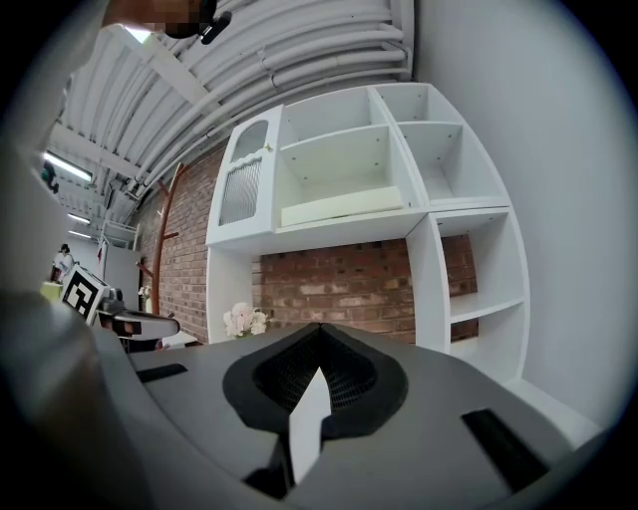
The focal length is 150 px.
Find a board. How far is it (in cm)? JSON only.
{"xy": [344, 208], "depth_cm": 37.0}
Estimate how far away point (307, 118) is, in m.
0.60
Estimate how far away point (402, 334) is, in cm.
54.7
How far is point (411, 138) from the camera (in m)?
0.42
